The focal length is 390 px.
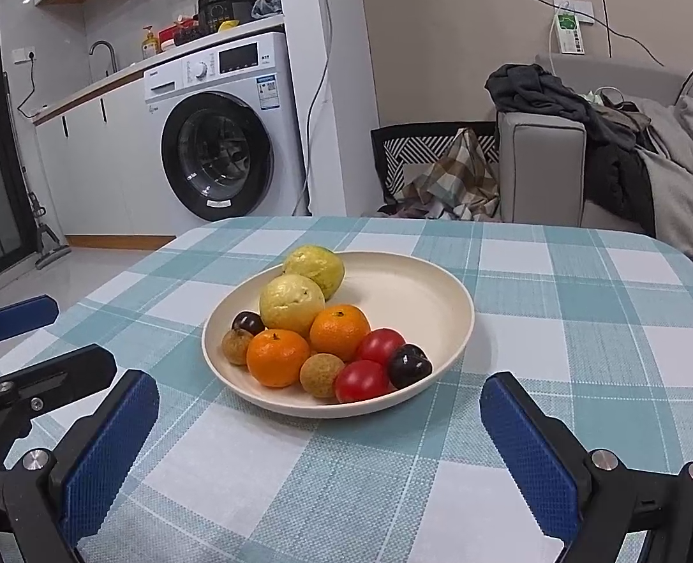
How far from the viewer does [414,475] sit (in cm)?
18.4

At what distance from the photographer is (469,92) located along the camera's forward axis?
4.666 ft

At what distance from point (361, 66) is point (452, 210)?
664 millimetres

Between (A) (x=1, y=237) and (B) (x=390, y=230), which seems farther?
(A) (x=1, y=237)

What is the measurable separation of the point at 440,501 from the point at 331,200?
46.66 inches

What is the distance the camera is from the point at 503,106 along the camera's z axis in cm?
93.3

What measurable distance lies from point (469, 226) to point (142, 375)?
0.433m

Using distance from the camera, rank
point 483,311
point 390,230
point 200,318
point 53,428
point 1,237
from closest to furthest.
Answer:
point 53,428
point 483,311
point 200,318
point 390,230
point 1,237

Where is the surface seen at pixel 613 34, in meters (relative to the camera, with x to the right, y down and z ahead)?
(1.102, -0.970, 1.059)

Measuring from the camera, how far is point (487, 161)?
150.2 centimetres

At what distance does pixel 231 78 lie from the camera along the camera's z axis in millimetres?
1111

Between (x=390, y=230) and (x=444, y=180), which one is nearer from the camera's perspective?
(x=390, y=230)

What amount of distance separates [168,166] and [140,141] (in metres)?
0.318

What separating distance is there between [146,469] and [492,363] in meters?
0.233

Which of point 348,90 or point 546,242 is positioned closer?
point 546,242

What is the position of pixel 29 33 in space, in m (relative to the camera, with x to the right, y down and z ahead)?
(-1.890, -1.493, 1.395)

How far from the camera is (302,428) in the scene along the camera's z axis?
0.724 feet

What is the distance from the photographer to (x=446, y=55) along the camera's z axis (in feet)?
4.494

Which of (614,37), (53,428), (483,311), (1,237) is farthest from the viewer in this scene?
(1,237)

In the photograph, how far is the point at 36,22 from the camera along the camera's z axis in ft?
4.601

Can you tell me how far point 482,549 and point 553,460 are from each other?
4.33 inches

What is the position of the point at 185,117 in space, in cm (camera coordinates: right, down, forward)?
(-56.3, -57.8, 121.0)

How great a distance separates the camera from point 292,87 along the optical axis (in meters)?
1.138
